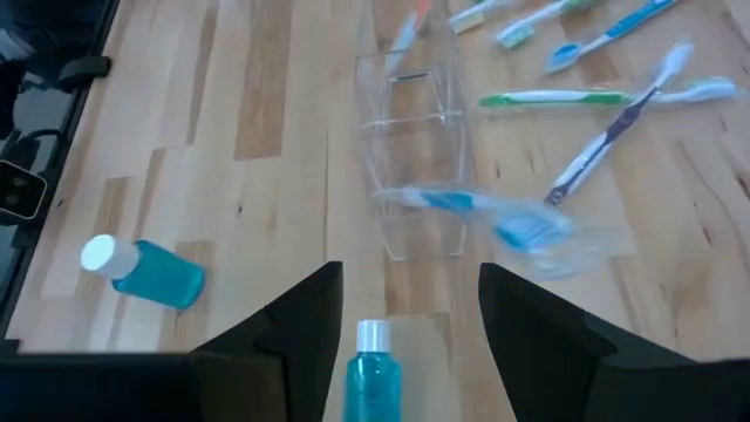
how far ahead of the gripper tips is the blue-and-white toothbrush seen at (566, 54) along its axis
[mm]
~243 millimeters
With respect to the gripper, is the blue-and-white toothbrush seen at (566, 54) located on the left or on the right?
right
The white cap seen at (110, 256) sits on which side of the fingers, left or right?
left
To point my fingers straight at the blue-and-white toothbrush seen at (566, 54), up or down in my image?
up
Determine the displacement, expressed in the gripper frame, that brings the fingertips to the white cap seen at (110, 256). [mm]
left 163 millimeters, then down 44 millimeters, then forward 98 millimeters
